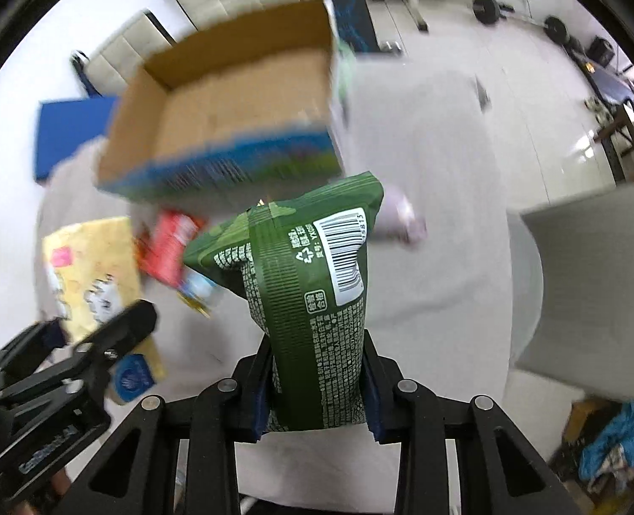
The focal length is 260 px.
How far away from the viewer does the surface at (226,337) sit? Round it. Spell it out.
Twelve inches.
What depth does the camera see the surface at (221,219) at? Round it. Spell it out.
Thirteen inches.
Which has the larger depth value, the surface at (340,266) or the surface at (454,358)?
The surface at (454,358).
